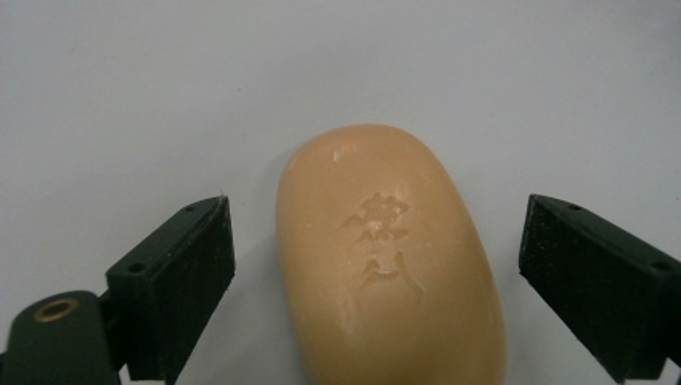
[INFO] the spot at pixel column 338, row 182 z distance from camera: 102 millimeters
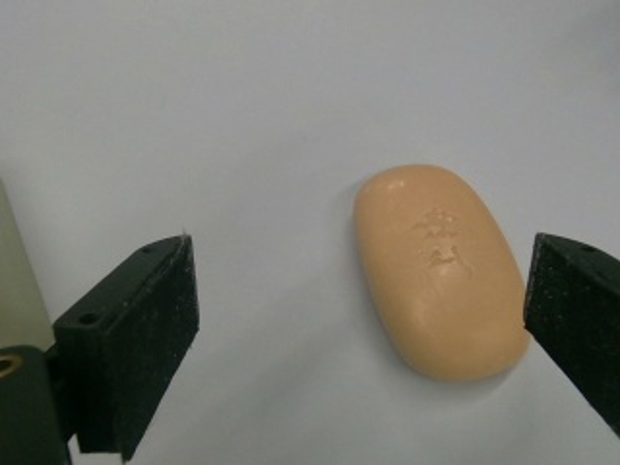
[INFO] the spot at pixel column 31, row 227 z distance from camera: 188 millimeters
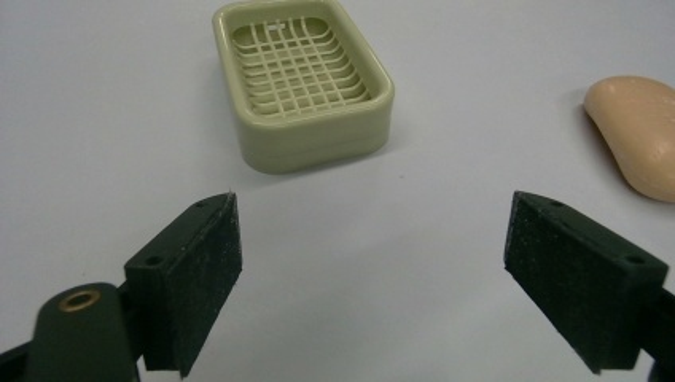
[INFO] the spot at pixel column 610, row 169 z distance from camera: 196 millimeters
